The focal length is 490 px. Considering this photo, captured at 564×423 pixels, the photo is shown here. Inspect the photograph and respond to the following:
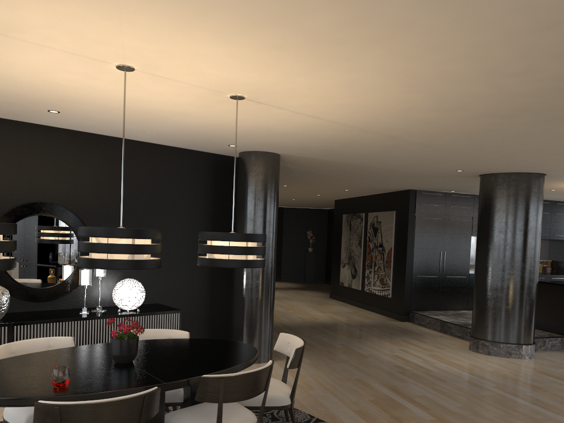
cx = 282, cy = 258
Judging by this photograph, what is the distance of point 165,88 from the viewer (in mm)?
3654

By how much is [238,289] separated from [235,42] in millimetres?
3974

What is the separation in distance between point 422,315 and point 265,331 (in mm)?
4475

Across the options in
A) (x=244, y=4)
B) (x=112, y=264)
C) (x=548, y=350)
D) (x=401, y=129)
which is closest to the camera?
(x=244, y=4)

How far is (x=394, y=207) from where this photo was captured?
1049 cm

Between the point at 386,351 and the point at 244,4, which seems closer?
the point at 244,4

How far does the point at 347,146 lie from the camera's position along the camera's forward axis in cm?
565

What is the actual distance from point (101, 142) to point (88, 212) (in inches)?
32.0

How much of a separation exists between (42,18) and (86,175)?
10.1ft

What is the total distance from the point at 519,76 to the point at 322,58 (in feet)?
4.16

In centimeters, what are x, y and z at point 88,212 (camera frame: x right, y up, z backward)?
(-217, 51, -547)

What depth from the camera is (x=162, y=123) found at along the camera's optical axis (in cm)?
484

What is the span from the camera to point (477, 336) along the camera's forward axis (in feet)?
24.5

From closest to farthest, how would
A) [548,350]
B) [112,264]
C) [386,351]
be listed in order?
[112,264], [386,351], [548,350]

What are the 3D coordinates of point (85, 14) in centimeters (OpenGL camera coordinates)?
(-99, 122, -243)

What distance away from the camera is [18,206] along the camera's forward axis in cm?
498

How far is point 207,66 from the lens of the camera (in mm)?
3132

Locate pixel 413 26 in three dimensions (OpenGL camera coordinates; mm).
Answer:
(656, 1154, -2420)

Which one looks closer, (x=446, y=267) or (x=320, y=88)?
(x=320, y=88)

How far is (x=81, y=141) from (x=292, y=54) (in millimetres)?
3394

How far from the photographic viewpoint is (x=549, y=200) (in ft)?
36.3

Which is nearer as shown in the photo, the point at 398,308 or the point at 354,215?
the point at 398,308

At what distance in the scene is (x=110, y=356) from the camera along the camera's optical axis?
11.3ft
